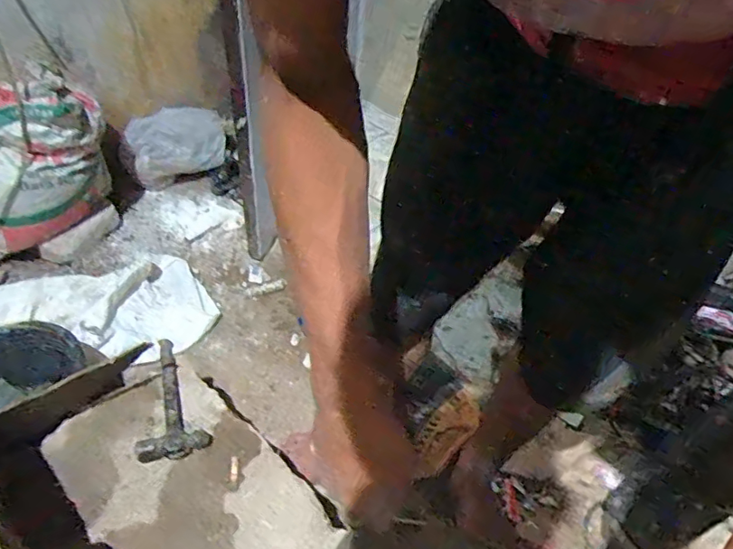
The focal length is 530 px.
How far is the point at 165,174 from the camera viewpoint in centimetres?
148.6

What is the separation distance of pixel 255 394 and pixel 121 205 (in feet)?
2.269

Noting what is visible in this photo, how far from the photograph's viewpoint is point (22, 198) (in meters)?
1.137

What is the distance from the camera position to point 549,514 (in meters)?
0.994

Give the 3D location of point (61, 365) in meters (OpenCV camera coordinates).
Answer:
(-0.634, 0.189, 1.056)

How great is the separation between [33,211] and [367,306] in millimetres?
1080

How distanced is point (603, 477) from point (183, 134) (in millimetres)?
1300

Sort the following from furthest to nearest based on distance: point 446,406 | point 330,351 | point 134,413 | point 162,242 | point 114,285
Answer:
1. point 162,242
2. point 114,285
3. point 446,406
4. point 134,413
5. point 330,351

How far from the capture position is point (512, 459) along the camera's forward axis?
3.377 feet

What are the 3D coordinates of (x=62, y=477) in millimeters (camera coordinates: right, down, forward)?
(-405, 271, 677)

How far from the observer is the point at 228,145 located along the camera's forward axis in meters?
1.495

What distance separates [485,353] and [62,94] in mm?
1105

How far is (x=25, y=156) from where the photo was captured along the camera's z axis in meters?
1.094

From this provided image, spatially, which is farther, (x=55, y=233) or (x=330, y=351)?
(x=55, y=233)

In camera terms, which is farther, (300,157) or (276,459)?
(276,459)

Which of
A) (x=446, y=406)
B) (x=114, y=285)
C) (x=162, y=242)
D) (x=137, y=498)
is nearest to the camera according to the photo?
(x=137, y=498)

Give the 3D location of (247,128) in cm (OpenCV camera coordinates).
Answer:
(-24.6, -29.9, 107.2)

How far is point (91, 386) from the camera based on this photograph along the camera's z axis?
770mm

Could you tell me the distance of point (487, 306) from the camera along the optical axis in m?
1.259

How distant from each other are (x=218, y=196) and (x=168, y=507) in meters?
0.979

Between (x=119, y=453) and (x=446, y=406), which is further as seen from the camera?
(x=446, y=406)

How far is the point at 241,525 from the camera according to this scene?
670 millimetres

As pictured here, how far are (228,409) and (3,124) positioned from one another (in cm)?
77.6
